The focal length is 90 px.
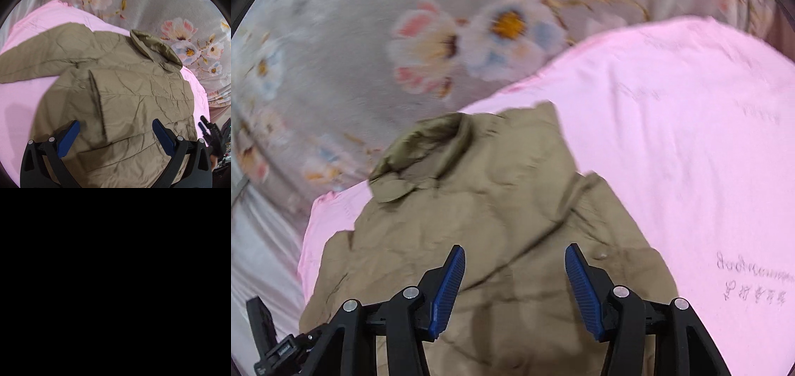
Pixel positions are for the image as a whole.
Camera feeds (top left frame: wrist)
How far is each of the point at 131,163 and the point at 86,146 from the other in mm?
78

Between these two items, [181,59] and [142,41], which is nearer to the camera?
[142,41]

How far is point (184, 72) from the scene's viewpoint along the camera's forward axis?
0.458m

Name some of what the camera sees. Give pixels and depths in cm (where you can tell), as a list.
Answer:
- flowered curtain (187, 21)
- quilted jacket (129, 101): 16.0 cm
- pink bedsheet (26, 101)

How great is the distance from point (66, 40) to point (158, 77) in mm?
278

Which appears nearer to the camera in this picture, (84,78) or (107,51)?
(84,78)

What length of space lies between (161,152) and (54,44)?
0.325m

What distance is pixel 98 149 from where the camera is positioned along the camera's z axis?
10.6 centimetres

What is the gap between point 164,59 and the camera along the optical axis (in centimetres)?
32.7

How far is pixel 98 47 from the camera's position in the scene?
0.201 meters

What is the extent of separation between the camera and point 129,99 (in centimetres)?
16.1

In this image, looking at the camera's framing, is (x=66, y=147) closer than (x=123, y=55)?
Yes

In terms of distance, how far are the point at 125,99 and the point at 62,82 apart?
0.112 m

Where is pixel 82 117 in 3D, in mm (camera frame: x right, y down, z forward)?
(-45, 33, 114)

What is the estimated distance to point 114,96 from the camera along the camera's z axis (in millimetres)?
152

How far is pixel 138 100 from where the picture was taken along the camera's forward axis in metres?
0.169

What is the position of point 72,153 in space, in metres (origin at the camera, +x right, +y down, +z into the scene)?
(-0.056, 0.078, 0.085)

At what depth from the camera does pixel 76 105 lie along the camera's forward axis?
11.8cm
